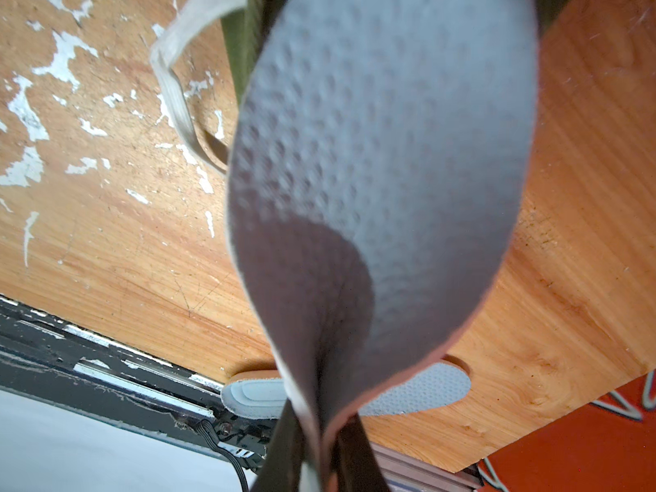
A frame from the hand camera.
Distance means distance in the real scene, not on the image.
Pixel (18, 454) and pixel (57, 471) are 52 millimetres apart.
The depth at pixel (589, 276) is 230 millimetres.
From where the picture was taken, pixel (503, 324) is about 253 millimetres away.
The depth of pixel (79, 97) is 144 millimetres.
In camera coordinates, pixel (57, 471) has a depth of 355 millimetres.
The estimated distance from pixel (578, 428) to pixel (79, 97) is 591 millimetres.
